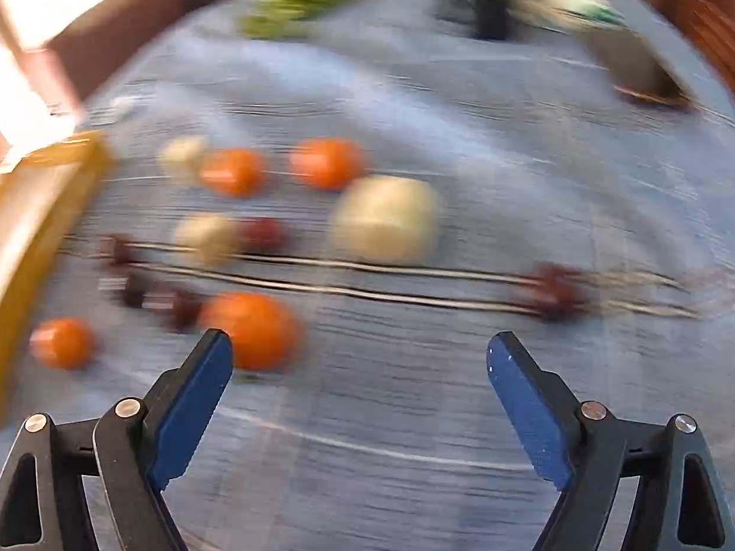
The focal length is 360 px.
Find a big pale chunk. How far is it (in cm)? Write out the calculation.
Location: (387, 217)
Edges: (380, 263), (390, 176)
Span in the image = sqrt((390 - 380)^2 + (263 - 176)^2) = 88 px
Real span ≈ 4.3 cm
Distance from the camera = focal length * real span / span in the image = 360 * 4.3 / 88 = 17.6 cm
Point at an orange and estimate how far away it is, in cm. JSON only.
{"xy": [252, 329], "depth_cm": 14.8}
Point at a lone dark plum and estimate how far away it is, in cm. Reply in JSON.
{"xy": [555, 291], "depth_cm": 13.4}
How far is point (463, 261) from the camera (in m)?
0.17
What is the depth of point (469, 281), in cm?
16.8
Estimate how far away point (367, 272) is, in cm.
18.2
